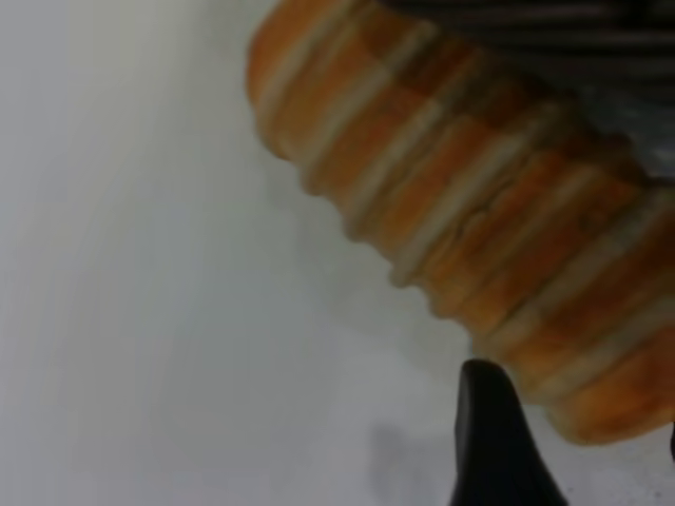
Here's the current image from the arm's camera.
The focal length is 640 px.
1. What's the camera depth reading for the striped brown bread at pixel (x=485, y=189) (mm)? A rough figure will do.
149
